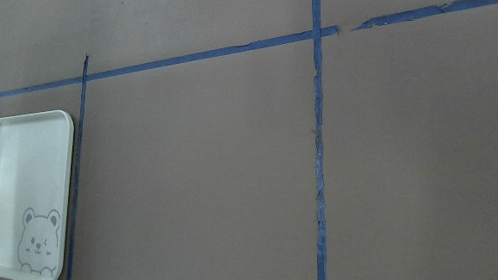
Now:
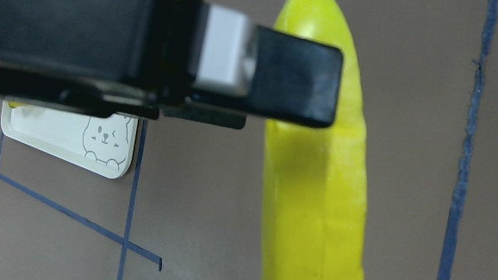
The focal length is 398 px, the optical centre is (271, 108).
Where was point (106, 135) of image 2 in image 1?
[39, 245]
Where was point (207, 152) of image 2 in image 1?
[127, 244]
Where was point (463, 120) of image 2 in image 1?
[314, 179]
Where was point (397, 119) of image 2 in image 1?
[269, 186]
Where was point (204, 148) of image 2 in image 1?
[125, 241]
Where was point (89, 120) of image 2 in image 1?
[21, 233]
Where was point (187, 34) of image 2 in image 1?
moved
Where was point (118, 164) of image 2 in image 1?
[51, 271]
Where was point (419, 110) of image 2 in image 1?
[283, 177]
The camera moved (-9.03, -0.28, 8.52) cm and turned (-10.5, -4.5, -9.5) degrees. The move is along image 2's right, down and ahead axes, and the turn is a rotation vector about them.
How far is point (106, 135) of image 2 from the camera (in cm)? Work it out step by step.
Match in image 1: (39, 245)
Lens distortion: small
Without the rotation = (39, 245) rotated by (10.5, 4.5, 9.5) degrees = (74, 130)
Disparity in x = 74 - 106 = -32 px
Pixels from centre = 74 - 271 = -197 px
Depth = (focal length * move right - pixels from centre * move ahead) / disparity = (398 * (-9.03) - (-197) * 8.52) / (-32) = (-3593.94 - (-1678.44)) / (-32) = -1915.5 / (-32) = 59.9 cm
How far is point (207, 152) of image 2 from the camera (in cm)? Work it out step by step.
Match in image 1: (127, 244)
Lens distortion: small
Without the rotation = (127, 244) rotated by (10.5, 4.5, 9.5) degrees = (153, 143)
Disparity in x = 153 - 207 = -54 px
Pixels from centre = 153 - 271 = -118 px
Depth = (focal length * move right - pixels from centre * move ahead) / disparity = (398 * (-9.03) - (-118) * 8.52) / (-54) = (-3593.94 - (-1005.36)) / (-54) = -2588.58 / (-54) = 47.9 cm
